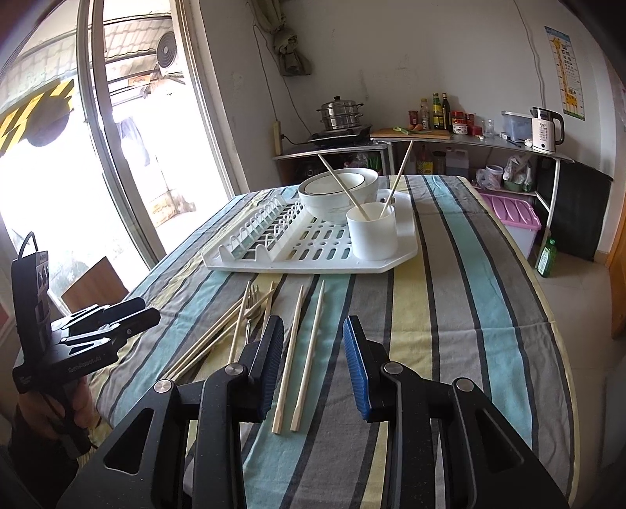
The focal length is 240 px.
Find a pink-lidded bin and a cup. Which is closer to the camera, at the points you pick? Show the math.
Pink-lidded bin: pixel (516, 214), depth ≈ 98.7 cm
Cup: pixel (375, 239), depth ≈ 30.7 cm
Compare the depths: 30.7 < 98.7
Closer to the camera: cup
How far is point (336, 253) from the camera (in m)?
0.37
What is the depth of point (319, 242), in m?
0.41
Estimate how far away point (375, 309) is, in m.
0.27
